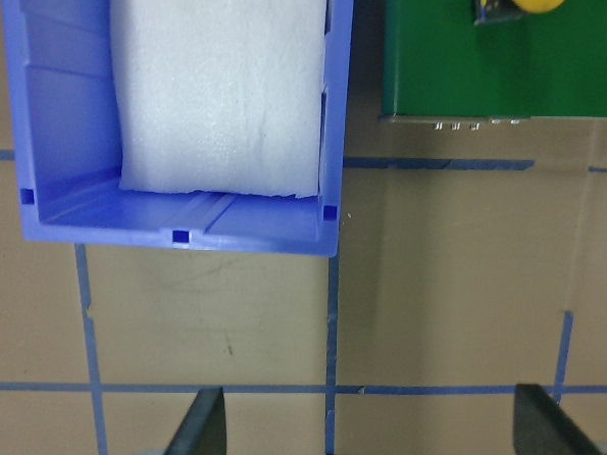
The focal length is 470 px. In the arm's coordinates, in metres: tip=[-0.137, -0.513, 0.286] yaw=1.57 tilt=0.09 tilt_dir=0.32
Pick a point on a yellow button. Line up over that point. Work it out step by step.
Yellow button: at (547, 2)
Spot straight below the gripper: (334, 228)
Error right in the image: about 0.131 m
Error up in the image: about 0.164 m
Image right, in the arm's axes = (cos(yaw), sin(yaw)) = (cos(1.57), sin(1.57)) = (0.001, 1.000)
Image up, in the arm's axes = (-sin(yaw), cos(yaw)) = (-1.000, 0.001)
Move = error right * image right + error up * image up = 0.131 * (0.001, 1.000) + 0.164 * (-1.000, 0.001) = (-0.164, 0.131) m
Target = tip + move = (-0.137, -0.513) + (-0.164, 0.131) = (-0.301, -0.382) m
Distance to move = sqrt((-0.164)^2 + 0.131^2) = 0.210 m
Lined up before moving (within 0.02 m)? 0.210 >= 0.02, so no
